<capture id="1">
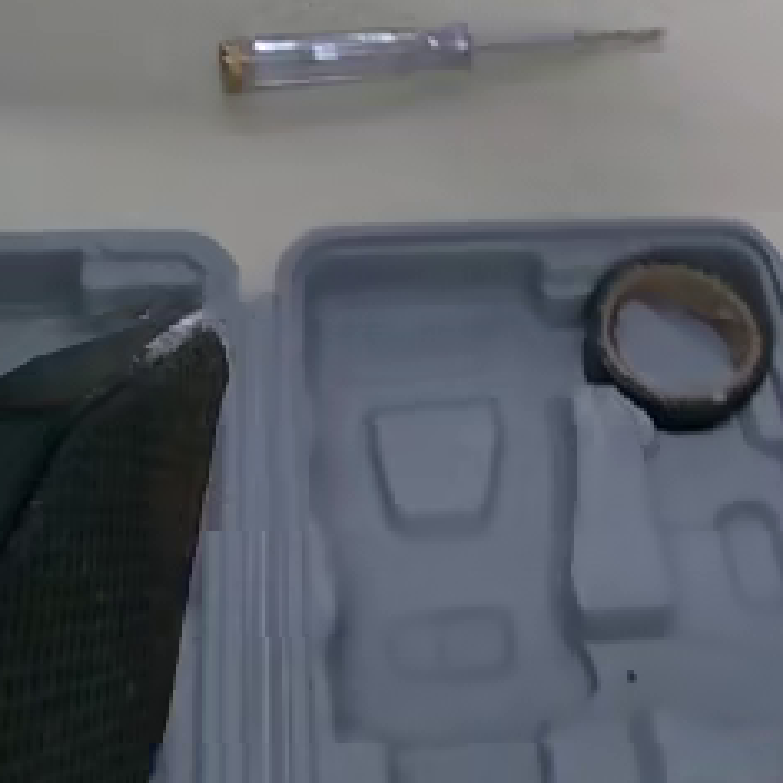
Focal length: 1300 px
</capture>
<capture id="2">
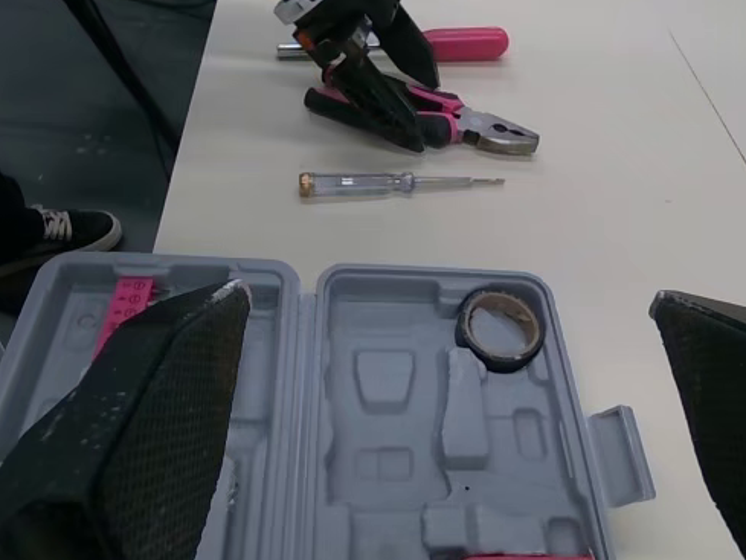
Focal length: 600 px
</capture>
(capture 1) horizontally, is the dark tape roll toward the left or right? Right
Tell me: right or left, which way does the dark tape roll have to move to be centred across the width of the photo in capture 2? Left
